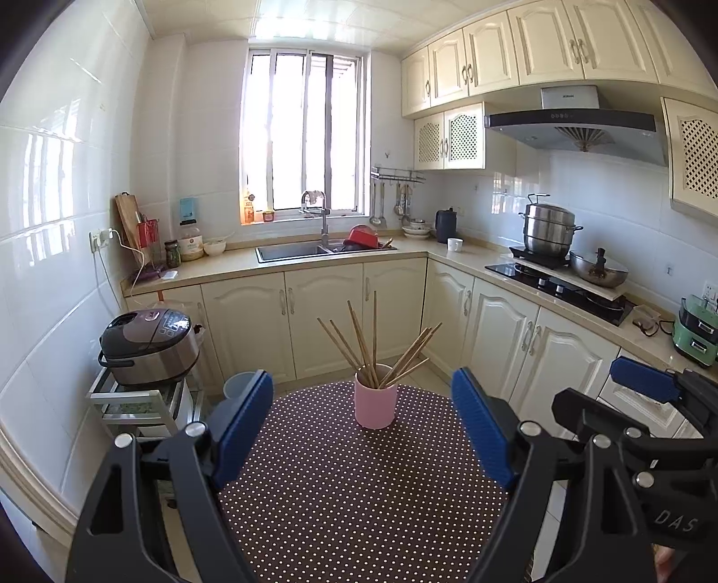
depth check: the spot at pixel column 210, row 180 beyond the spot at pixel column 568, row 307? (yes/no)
Yes.
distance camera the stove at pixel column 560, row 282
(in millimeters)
990 mm.
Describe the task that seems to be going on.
An open gripper is facing a pink cup of chopsticks on a table, perhaps to take chopsticks out or pick up the cup.
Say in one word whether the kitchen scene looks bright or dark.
Bright
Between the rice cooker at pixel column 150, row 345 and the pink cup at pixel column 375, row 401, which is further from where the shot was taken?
The rice cooker.
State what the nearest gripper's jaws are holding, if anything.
The nearest gripper's jaws are open and holding nothing.
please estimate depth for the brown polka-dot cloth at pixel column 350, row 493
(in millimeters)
369 mm.
